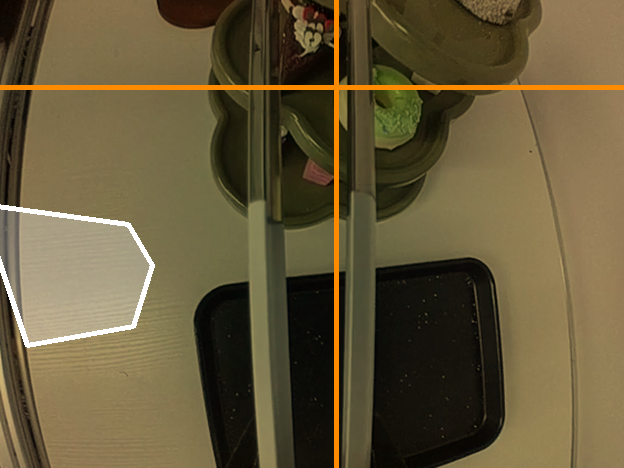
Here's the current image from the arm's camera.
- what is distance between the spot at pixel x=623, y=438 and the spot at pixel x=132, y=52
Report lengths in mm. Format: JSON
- {"value_mm": 855}
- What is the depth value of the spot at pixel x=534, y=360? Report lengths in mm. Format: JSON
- {"value_mm": 449}
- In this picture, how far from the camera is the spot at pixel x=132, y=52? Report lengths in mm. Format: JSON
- {"value_mm": 398}
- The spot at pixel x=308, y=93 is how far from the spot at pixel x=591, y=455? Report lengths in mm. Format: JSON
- {"value_mm": 665}
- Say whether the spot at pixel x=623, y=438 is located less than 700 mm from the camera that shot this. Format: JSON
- {"value": true}
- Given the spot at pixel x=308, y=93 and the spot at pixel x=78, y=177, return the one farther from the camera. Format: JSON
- {"value": "spot at pixel x=78, y=177"}
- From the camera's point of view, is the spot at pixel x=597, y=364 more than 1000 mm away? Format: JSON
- {"value": false}
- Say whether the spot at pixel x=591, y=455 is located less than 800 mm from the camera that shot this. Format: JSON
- {"value": true}
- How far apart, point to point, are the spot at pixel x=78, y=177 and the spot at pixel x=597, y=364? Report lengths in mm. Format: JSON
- {"value_mm": 733}
